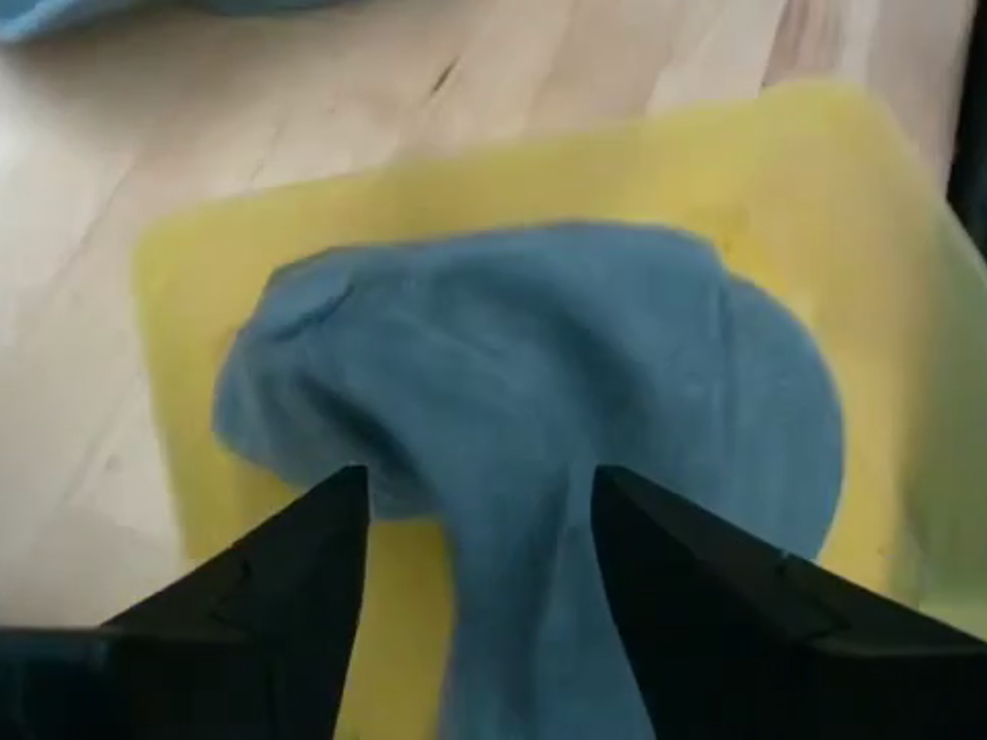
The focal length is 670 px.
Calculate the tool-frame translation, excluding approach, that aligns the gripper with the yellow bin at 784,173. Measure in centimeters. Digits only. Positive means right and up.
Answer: (+17.1, +3.9)
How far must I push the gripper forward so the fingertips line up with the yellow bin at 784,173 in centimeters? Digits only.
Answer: 22.9
